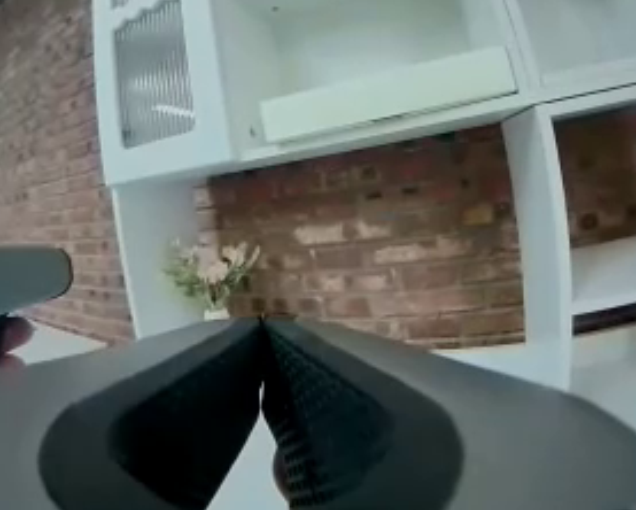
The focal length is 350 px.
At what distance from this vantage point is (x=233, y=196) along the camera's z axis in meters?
0.858

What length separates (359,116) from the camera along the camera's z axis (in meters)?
0.403

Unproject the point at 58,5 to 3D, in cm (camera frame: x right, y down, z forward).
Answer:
(-109.7, -97.0, 93.4)

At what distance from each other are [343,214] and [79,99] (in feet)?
3.435

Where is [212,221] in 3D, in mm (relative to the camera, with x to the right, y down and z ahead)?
(-279, -80, 899)

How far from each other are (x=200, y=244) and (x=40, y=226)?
97.1 cm

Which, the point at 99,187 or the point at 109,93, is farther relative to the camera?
the point at 99,187

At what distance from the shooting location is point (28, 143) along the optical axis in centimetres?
116.0

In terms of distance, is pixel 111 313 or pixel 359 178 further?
pixel 111 313

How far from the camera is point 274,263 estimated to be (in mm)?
867

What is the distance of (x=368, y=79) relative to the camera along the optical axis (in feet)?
1.271

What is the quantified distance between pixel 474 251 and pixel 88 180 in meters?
1.203

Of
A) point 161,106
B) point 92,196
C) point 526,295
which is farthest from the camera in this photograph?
point 92,196

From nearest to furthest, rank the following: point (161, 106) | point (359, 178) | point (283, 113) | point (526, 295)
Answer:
point (283, 113) < point (161, 106) < point (526, 295) < point (359, 178)

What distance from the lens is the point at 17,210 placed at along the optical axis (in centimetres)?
129.0

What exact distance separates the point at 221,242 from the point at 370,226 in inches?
15.50

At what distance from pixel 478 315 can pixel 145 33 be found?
0.865m

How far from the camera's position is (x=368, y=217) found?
2.499ft

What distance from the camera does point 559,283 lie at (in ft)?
1.339

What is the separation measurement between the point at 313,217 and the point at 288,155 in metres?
0.311

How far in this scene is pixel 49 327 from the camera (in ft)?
4.365

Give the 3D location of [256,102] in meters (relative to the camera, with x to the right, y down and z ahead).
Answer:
(-0.104, -0.256, 0.542)
